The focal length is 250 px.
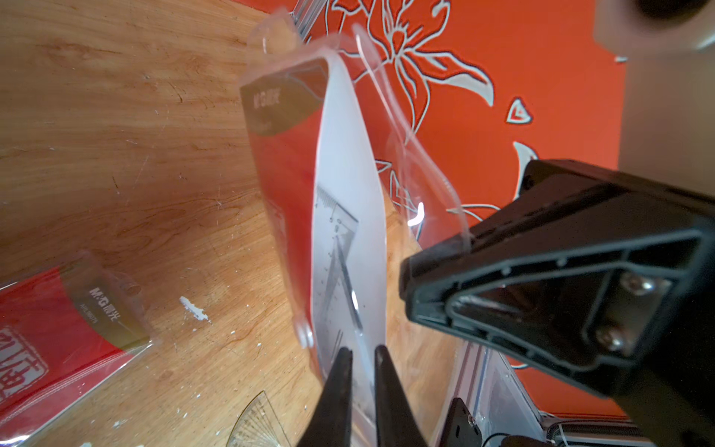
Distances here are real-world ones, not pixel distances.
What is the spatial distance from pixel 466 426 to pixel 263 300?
0.354 meters

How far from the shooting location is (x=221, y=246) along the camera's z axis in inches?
10.12

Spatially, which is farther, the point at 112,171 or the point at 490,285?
the point at 112,171

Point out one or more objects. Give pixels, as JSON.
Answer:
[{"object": "white insert", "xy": [348, 174]}, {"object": "see-through set square", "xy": [337, 240]}]

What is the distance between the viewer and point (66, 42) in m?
0.239

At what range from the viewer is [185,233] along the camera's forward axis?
0.786 feet

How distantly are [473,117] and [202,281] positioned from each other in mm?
481

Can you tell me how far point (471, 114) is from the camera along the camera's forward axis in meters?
0.464

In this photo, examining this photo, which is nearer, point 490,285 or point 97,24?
point 490,285

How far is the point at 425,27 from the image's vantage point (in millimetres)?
463

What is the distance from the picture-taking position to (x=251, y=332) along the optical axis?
24.2 cm

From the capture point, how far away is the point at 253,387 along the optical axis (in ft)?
0.737

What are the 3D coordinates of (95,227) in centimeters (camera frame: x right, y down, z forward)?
(-21.2, 0.8, 20.0)

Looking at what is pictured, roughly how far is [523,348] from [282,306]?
0.236 metres

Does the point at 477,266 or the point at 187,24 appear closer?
the point at 477,266

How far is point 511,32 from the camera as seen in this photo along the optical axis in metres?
0.400

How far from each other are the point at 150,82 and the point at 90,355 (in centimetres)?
25.9

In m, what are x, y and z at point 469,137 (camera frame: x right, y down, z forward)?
(0.205, -0.140, 0.477)
